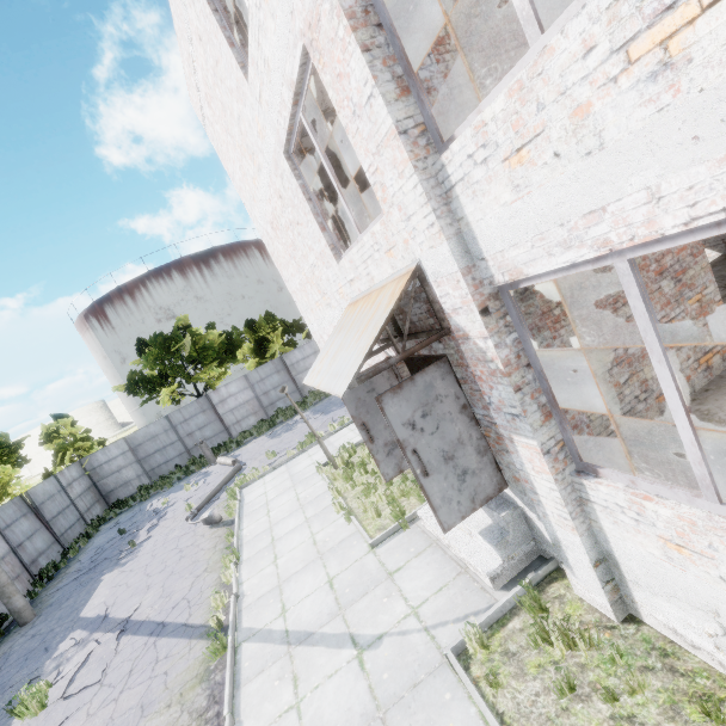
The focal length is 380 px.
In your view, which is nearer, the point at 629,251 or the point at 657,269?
the point at 629,251

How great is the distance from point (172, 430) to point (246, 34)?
77.6 ft

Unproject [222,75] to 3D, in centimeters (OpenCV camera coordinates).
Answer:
(-289, -592, 790)

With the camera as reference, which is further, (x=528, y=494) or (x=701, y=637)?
(x=528, y=494)

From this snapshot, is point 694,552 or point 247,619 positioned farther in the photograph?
point 247,619

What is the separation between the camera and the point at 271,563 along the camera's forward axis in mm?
9183

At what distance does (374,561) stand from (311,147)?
8.53 meters

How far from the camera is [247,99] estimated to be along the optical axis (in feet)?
23.9

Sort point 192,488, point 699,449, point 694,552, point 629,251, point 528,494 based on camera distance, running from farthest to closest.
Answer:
point 192,488 → point 528,494 → point 694,552 → point 699,449 → point 629,251

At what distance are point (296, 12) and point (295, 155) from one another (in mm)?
2684

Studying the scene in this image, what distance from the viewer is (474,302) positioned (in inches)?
149

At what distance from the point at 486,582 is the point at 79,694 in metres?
8.80

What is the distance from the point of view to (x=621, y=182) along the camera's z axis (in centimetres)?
226

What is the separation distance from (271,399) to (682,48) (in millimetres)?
28205

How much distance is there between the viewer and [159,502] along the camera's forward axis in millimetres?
20220

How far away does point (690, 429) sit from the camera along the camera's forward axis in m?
2.76

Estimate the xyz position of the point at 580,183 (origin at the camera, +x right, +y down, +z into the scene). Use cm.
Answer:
(141, -117, 247)

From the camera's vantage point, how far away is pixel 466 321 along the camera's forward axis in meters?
4.06

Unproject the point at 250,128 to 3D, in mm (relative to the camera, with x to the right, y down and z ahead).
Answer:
(-2360, -4903, 8010)

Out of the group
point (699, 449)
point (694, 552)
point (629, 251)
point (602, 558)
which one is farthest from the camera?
point (602, 558)

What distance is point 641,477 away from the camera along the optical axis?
11.4 feet

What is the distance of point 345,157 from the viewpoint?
9357mm

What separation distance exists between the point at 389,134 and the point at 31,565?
74.7 feet
